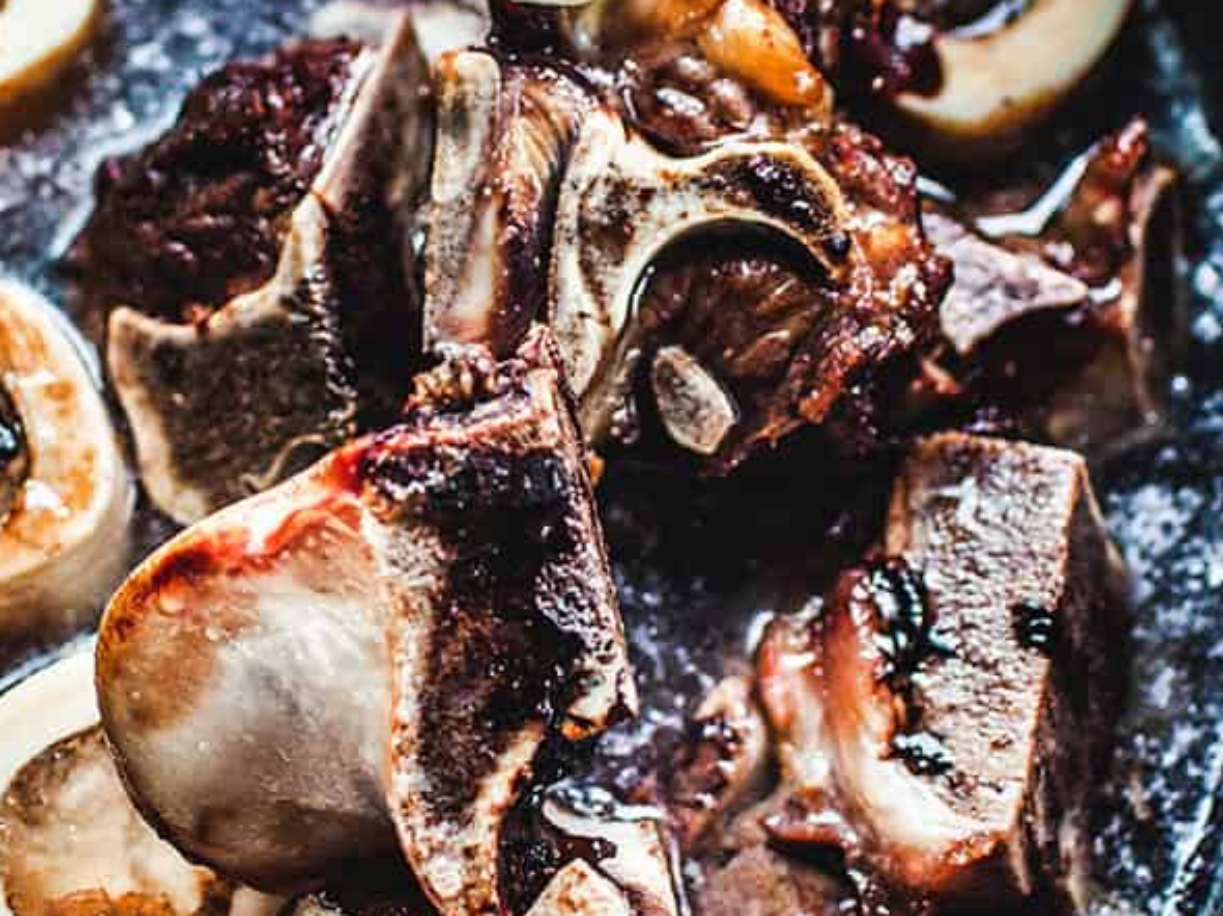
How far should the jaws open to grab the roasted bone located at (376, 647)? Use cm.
Around 6.1 centimeters across.
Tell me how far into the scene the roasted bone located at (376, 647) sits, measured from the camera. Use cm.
Maybe 41.3 centimeters.
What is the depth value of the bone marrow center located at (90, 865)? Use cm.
44.8 centimeters, roughly.
